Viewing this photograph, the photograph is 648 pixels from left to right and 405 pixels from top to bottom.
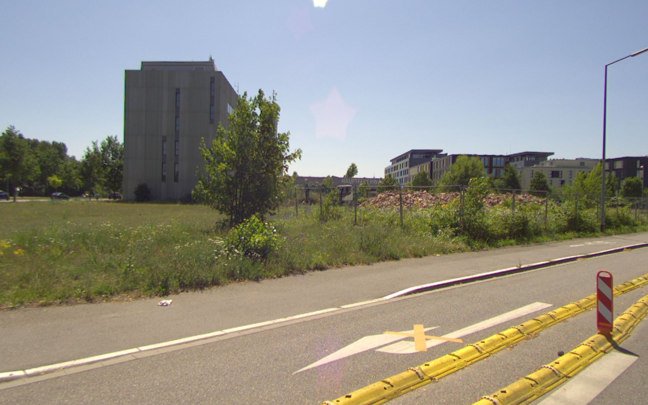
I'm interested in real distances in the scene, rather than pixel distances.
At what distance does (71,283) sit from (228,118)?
11.1 m

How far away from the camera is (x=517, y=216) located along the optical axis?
54.4 feet

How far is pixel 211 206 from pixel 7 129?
58.0 meters

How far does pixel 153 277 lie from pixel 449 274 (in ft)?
18.6

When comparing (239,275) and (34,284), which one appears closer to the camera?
(34,284)

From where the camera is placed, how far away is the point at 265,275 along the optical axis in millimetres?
8253

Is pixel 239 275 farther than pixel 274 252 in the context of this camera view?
No

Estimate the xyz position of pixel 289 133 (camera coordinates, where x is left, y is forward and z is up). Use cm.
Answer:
(135, 1709, 255)

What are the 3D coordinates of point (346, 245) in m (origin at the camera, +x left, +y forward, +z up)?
(-0.55, 11.35, -1.06)

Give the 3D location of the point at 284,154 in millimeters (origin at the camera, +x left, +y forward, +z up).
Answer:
(1574, 17137, 1792)

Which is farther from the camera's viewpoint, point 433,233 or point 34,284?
point 433,233

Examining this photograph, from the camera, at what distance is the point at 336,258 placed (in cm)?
995

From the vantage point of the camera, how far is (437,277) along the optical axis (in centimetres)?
858

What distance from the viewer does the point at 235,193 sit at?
16.7 meters

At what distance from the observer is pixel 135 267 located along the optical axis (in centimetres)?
732

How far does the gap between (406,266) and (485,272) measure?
1.62 metres

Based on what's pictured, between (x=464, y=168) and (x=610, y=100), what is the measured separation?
48.2 metres

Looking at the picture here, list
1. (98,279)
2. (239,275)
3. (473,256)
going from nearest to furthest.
(98,279) < (239,275) < (473,256)

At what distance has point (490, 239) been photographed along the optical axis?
15.6 m

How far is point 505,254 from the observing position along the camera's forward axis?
12942 mm

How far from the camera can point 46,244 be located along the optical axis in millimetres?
10007

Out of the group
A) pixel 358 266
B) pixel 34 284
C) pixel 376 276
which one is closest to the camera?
pixel 34 284

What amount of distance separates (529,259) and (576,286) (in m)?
3.34
